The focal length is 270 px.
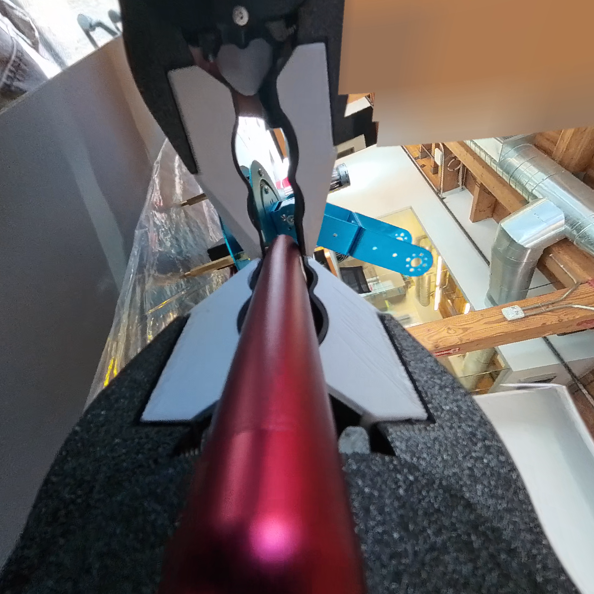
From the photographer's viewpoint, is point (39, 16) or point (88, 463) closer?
point (88, 463)

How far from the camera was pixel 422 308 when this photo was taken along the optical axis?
478.0cm

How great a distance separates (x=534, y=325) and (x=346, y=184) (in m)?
2.68

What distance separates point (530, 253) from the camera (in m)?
2.76

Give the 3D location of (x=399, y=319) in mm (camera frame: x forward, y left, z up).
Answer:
(4681, -1723, -367)

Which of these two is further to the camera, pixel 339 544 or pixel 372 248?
pixel 372 248

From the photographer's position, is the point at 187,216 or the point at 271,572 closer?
the point at 271,572

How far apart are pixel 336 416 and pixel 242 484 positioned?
36mm

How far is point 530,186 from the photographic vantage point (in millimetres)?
2788

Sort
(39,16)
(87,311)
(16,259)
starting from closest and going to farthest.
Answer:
(16,259)
(87,311)
(39,16)

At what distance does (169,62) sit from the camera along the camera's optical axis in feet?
0.35

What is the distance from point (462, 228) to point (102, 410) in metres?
5.86

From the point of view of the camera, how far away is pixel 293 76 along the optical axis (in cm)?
11.5

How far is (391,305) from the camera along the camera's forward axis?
4.88 metres

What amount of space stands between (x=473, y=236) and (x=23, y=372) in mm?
5783

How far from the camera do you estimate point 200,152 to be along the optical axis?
122 millimetres

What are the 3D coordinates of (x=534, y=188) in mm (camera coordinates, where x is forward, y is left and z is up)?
(2758, -2357, 1088)

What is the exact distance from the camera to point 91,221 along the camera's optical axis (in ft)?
0.46

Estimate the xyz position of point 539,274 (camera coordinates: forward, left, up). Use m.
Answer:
(3.467, -2.994, 0.291)

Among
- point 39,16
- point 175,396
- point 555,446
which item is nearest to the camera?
point 175,396

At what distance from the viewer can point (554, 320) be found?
7.884 ft

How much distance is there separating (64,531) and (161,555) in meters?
0.02

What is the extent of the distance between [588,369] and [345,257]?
3461 millimetres
